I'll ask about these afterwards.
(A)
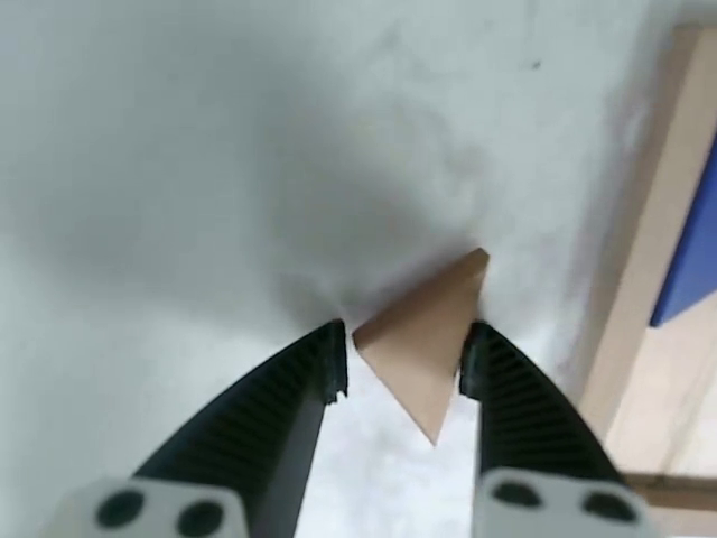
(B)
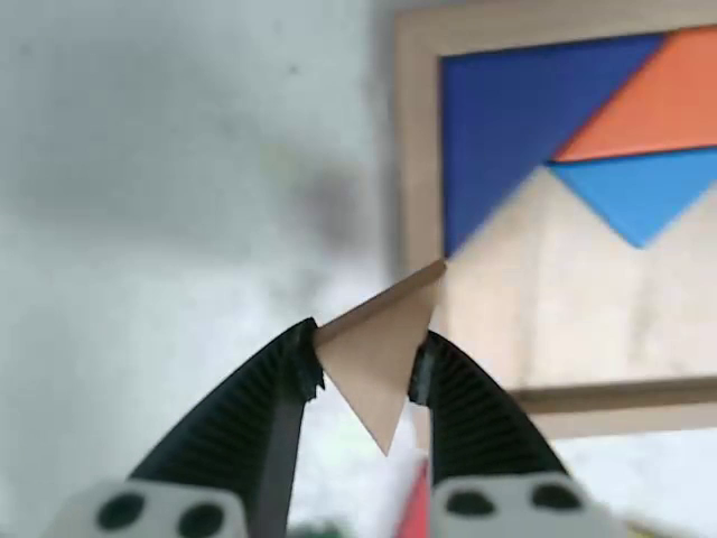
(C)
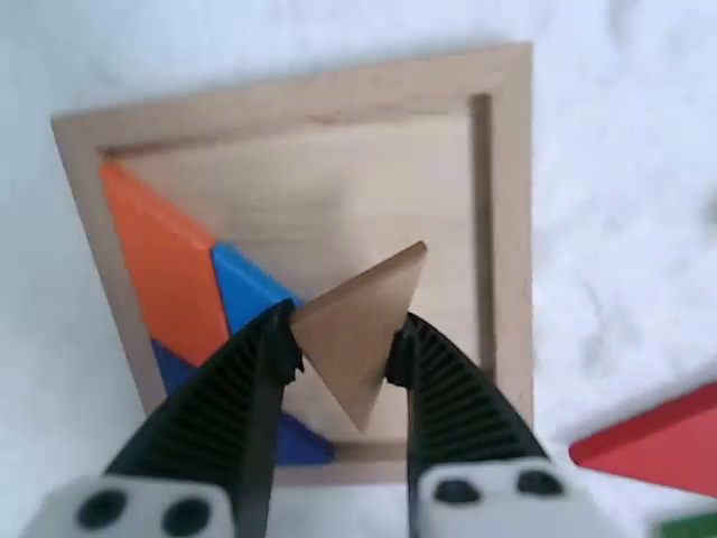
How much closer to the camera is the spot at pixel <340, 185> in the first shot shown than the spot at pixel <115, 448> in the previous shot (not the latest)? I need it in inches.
1.8 inches.
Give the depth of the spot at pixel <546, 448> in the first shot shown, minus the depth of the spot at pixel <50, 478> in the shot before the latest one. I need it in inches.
-3.0 inches.
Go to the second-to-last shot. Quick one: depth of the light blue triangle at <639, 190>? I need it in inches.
5.0 inches.
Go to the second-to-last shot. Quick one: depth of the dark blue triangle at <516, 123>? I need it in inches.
4.7 inches.
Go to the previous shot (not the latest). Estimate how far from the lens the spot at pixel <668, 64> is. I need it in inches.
4.5 inches.
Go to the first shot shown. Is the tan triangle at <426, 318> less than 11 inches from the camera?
Yes.
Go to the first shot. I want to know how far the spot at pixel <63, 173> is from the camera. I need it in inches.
4.4 inches.
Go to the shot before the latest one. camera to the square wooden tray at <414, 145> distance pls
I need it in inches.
4.8 inches.
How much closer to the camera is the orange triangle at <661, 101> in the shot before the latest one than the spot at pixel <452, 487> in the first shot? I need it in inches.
1.4 inches.
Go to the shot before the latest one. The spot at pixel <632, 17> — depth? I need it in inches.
4.5 inches.
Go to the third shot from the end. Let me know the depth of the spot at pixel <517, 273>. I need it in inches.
4.9 inches.
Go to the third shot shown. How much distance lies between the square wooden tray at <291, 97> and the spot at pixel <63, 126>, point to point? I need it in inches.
2.7 inches.
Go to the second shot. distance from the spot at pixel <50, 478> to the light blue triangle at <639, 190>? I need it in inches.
7.8 inches.
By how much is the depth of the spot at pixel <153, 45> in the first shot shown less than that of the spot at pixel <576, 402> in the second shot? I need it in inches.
2.2 inches.
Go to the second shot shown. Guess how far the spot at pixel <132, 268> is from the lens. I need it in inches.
5.4 inches.
